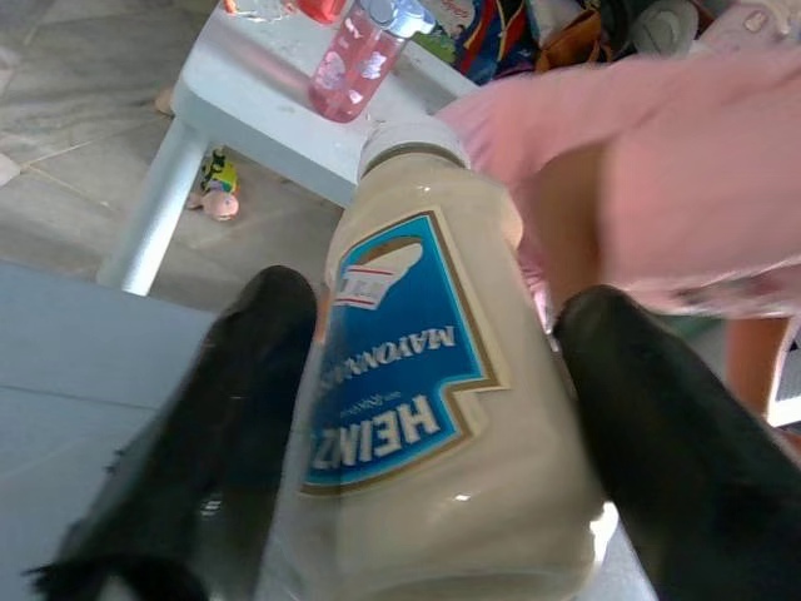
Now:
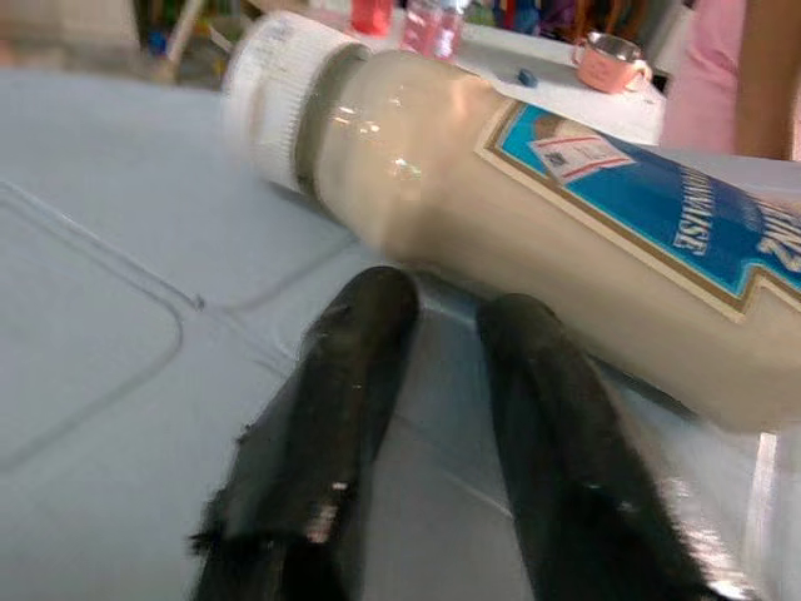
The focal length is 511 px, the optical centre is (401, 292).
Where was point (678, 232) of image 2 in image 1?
moved
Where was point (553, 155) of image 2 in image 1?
moved
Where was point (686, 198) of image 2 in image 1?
moved
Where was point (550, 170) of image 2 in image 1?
moved
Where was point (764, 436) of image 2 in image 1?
out of view
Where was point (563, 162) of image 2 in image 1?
moved
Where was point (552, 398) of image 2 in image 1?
on the gripper
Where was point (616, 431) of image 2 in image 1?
on the gripper
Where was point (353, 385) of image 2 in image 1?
on the gripper
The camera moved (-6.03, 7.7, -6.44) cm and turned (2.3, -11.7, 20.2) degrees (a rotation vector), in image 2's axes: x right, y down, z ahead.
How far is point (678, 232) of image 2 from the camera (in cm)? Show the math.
Same point in image 1: it moved, so can't triangulate
Depth ≈ 9.5 cm
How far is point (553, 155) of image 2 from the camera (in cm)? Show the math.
Same point in image 1: it moved, so can't triangulate
Depth ≈ 10.0 cm
